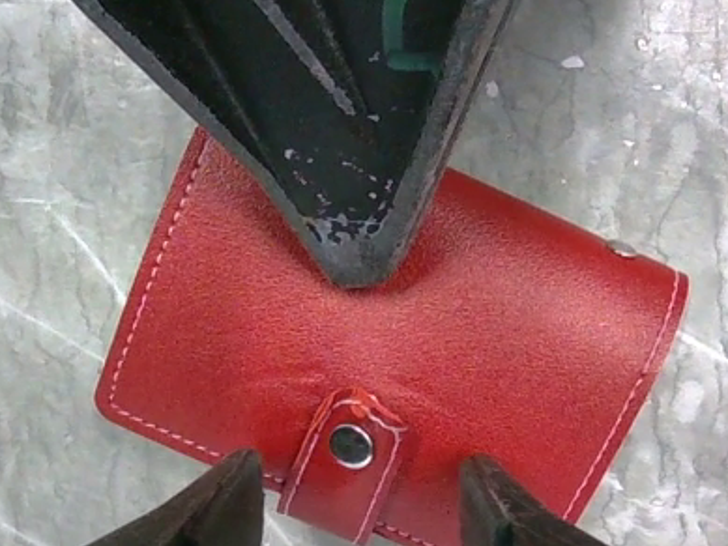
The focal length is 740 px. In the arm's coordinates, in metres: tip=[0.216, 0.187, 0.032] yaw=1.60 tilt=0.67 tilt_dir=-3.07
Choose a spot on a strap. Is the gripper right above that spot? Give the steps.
Strap: at (350, 447)
Where the gripper would land: (374, 453)
Offset right in the image ≈ -0.004 m
Offset up in the image ≈ 0.001 m
Image right, in the arm's axes = (cos(yaw), sin(yaw)) = (cos(1.60), sin(1.60)) = (-0.029, 1.000)
Image up, in the arm's axes = (-sin(yaw), cos(yaw)) = (-1.000, -0.029)
Move = offset right · image right + offset up · image up = -0.004 · (-0.029, 1.000) + 0.001 · (-1.000, -0.029) = (-0.001, -0.004) m
Target = tip + move = (0.216, 0.187) + (-0.001, -0.004) = (0.215, 0.183) m
Distance to move = √((-0.001)² + (-0.004)²) = 0.004 m
Lined up (within 0.02 m)? 0.004 < 0.02, so yes
